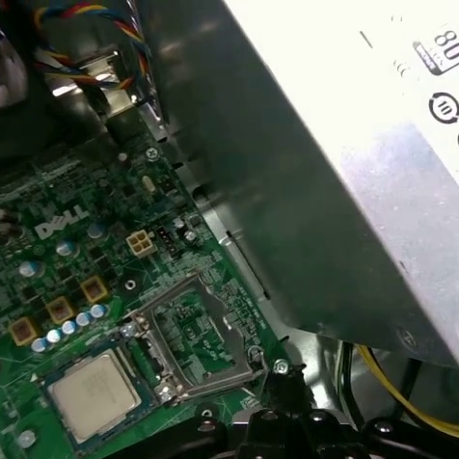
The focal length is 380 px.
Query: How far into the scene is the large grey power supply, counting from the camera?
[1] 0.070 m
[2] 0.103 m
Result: 1
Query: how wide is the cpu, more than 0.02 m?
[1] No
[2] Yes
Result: 2
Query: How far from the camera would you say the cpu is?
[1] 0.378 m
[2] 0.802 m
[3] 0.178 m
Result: 3
